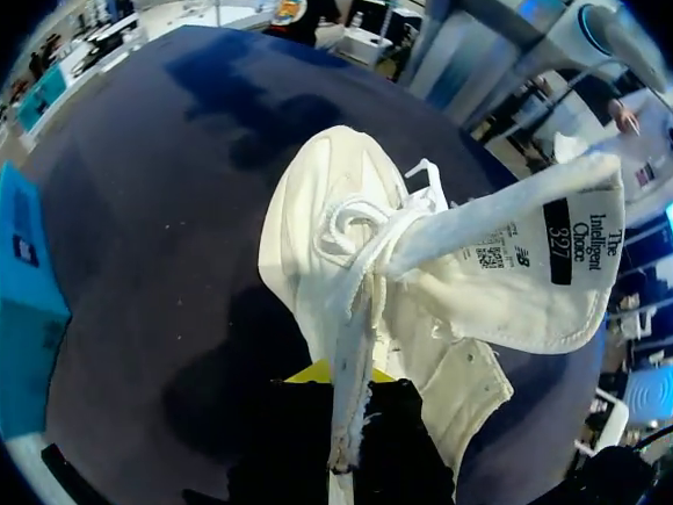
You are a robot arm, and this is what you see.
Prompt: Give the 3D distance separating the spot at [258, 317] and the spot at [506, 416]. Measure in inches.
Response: Somewhere around 14.4 inches.

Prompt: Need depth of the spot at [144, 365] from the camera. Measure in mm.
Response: Its depth is about 181 millimetres.

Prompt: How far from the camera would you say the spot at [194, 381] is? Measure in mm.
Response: Depth: 191 millimetres.

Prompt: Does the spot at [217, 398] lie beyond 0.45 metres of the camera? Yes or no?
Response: No

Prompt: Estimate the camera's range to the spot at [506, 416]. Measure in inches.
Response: I'd say 9.1 inches.

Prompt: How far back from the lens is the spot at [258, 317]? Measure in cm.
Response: Estimated at 22.5 centimetres.

